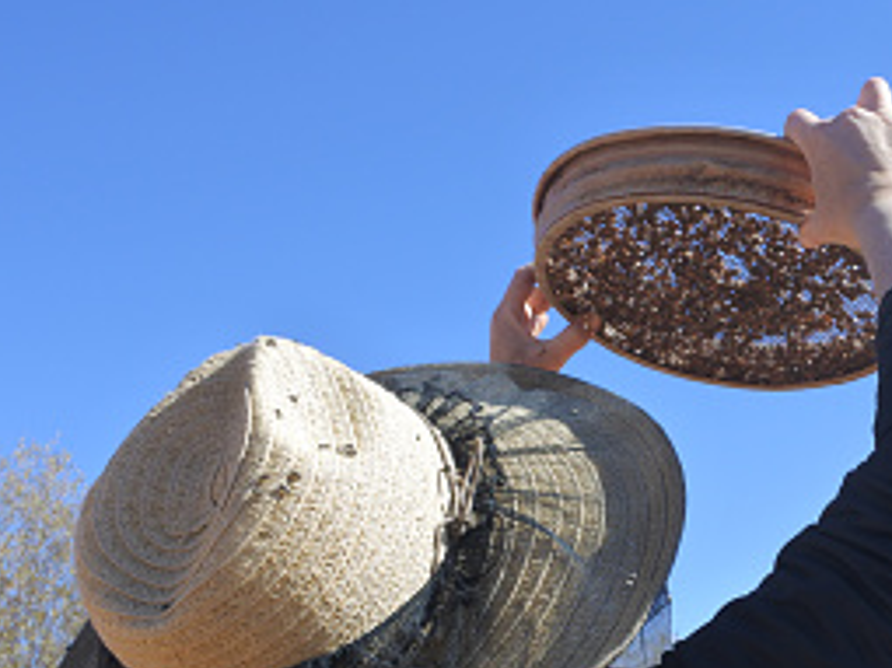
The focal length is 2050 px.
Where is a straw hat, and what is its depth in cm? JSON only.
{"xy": [323, 620], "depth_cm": 114.4}
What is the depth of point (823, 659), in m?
1.071
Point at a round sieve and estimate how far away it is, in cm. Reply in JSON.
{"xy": [701, 257], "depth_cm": 179.6}
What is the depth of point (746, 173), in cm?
149.2
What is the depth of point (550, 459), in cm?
130.6
